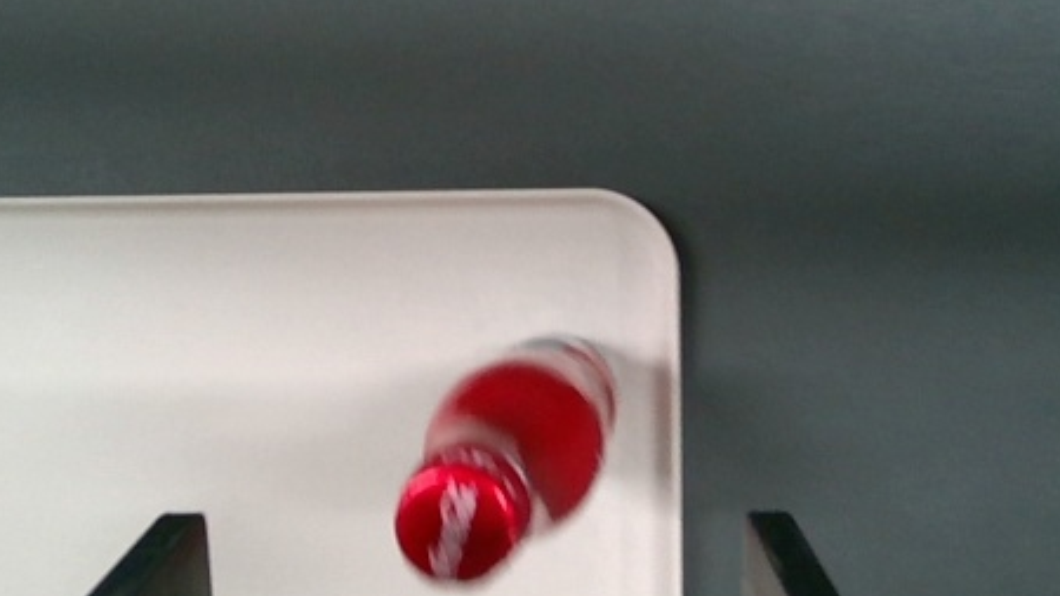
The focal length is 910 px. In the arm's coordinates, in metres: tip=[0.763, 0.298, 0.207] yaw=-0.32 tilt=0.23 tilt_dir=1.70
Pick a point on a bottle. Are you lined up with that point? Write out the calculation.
Bottle: pixel (507, 460)
Going straight down, the gripper lands at: (499, 482)
Error right in the image: about 0.001 m
Error up in the image: about 0.003 m
Image right, in the arm's axes = (cos(yaw), sin(yaw)) = (cos(-0.32), sin(-0.32)) = (0.949, -0.315)
Image up, in the arm's axes = (-sin(yaw), cos(yaw)) = (0.315, 0.949)
Move = error right * image right + error up * image up = 0.001 * (0.949, -0.315) + 0.003 * (0.315, 0.949) = (0.002, 0.003) m
Target = tip + move = (0.763, 0.298) + (0.002, 0.003) = (0.765, 0.301) m
Distance to move = sqrt(0.002^2 + 0.003^2) = 0.004 m
Lined up (within 0.02 m)? 0.004 < 0.02, so yes
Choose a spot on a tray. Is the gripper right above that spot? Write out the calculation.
Tray: pixel (116, 356)
Going straight down, the gripper lands at: (499, 482)
Error right in the image: about -0.192 m
Error up in the image: about 0.016 m
Image right, in the arm's axes = (cos(yaw), sin(yaw)) = (cos(-0.32), sin(-0.32)) = (0.949, -0.315)
Image up, in the arm's axes = (-sin(yaw), cos(yaw)) = (0.315, 0.949)
Move = error right * image right + error up * image up = -0.192 * (0.949, -0.315) + 0.016 * (0.315, 0.949) = (-0.177, 0.076) m
Target = tip + move = (0.763, 0.298) + (-0.177, 0.076) = (0.586, 0.374) m
Distance to move = sqrt((-0.177)^2 + 0.076^2) = 0.193 m
Lined up (within 0.02 m)? 0.193 >= 0.02, so no
